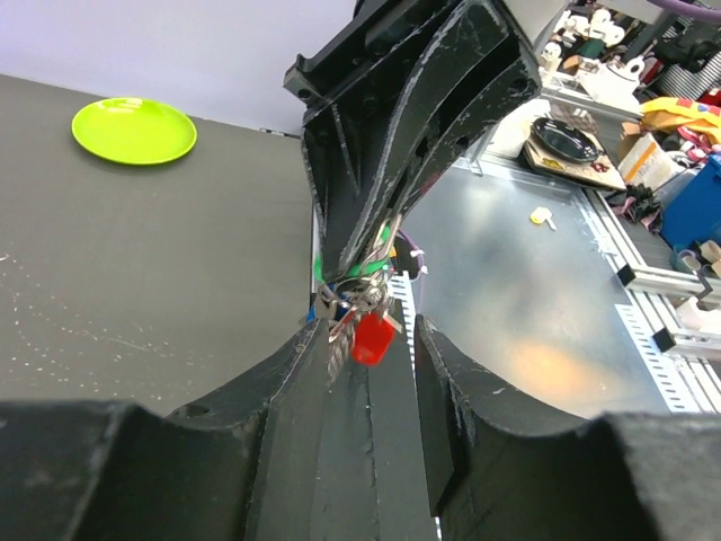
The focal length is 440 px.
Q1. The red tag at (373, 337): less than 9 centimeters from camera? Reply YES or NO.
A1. NO

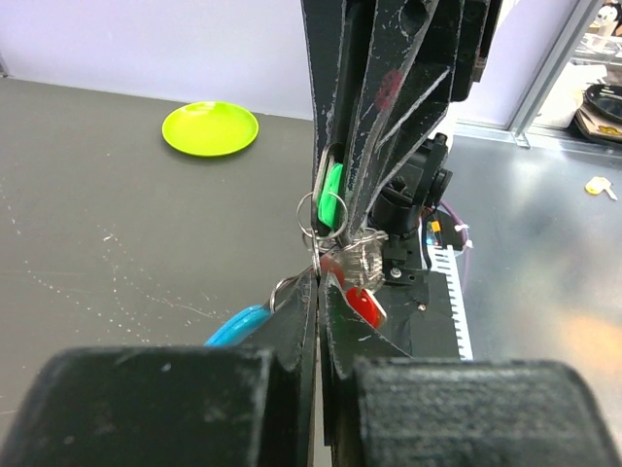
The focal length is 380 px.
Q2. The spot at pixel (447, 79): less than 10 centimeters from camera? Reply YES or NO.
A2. NO

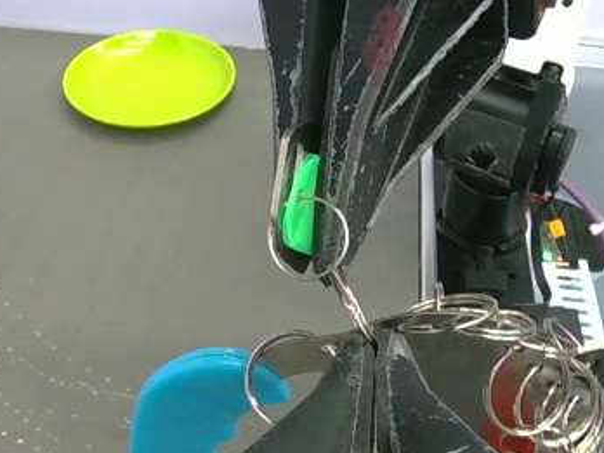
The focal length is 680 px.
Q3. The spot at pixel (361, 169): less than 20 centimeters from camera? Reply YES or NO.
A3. YES

